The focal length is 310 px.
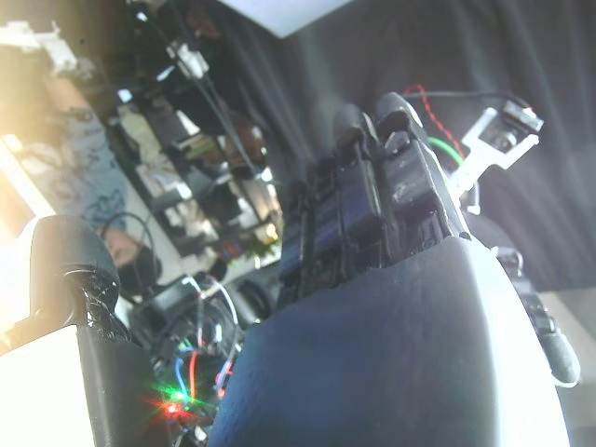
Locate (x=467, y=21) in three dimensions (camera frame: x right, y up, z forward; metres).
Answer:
(0.331, 0.485, 0.675)

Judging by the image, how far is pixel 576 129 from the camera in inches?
27.58

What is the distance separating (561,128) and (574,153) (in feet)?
0.235

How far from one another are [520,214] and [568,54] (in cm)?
39.8

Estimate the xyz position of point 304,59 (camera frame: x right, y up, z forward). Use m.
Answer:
(-0.036, 0.433, 0.739)

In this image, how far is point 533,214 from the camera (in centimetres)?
84.5

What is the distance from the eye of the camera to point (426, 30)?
2.257 ft

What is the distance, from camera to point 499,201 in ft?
2.854

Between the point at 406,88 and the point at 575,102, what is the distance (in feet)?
1.242

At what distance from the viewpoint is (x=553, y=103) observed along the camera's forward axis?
2.286 feet

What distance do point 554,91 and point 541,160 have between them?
0.533 feet

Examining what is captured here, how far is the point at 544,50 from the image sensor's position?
2.160ft

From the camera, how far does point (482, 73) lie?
2.363 feet

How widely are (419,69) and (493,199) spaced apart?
16.44 inches

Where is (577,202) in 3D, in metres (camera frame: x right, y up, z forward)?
(0.669, 0.092, 0.781)

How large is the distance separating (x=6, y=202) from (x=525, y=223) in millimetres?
1072

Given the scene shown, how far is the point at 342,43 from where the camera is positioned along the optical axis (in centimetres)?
71.3

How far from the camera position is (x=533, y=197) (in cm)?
82.4
